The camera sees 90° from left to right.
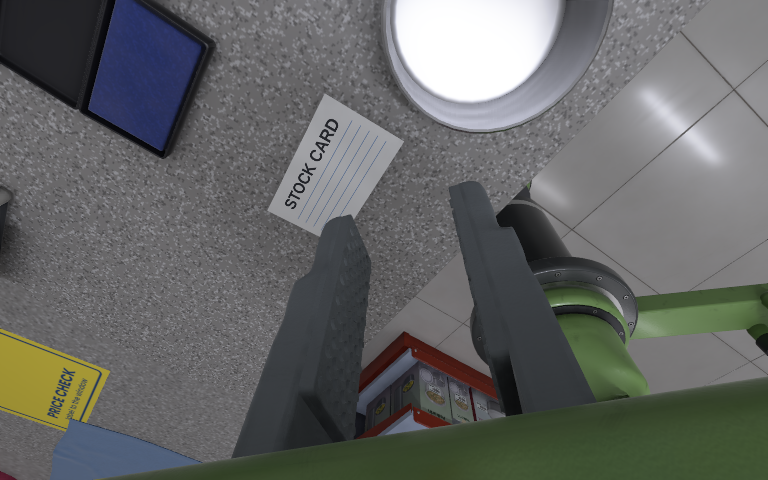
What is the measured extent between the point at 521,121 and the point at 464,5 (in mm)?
97

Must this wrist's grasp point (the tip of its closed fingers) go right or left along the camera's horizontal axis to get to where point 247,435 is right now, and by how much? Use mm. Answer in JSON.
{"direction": "left", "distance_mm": 33}

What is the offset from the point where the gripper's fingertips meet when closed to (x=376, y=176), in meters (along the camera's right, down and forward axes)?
(-0.015, -0.046, 0.204)

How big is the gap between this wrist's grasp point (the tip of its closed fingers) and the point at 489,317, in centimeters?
7.7

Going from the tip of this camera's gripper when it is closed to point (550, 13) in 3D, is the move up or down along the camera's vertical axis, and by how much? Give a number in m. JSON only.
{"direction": "up", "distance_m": 0.150}

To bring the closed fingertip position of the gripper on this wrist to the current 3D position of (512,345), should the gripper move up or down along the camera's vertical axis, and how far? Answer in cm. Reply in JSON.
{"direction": "down", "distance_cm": 3.0}

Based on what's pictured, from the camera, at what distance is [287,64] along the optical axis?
0.303m

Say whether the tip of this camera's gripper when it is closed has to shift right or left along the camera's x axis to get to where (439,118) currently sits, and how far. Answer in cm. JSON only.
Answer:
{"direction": "right", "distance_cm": 2.9}

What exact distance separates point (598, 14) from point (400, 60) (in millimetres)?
132

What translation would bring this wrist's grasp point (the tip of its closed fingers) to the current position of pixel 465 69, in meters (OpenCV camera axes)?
(0.054, -0.120, 0.152)

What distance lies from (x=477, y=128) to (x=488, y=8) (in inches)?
3.65

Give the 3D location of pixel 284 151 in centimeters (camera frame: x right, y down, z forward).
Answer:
(-8.8, -7.9, 34.2)

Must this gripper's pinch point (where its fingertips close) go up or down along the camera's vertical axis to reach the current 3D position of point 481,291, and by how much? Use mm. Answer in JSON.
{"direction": "down", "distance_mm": 22}

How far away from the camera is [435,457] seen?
0.142 feet

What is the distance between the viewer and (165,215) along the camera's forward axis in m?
0.383

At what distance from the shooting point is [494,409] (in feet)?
5.686

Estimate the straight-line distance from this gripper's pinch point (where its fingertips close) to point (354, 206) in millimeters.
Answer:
225

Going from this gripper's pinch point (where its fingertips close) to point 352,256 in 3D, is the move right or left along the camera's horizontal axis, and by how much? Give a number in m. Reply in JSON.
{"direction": "left", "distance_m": 0.019}

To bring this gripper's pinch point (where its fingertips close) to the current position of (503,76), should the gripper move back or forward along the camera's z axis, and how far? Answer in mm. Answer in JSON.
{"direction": "forward", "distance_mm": 154}

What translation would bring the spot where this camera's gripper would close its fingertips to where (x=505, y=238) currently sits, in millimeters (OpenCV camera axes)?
(20, 11, -53)
